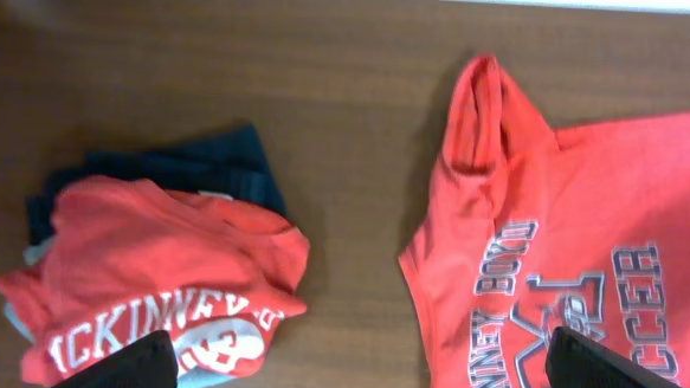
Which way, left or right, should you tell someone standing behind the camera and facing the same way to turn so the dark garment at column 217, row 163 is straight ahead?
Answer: left
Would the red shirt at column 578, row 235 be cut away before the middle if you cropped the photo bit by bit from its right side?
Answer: yes
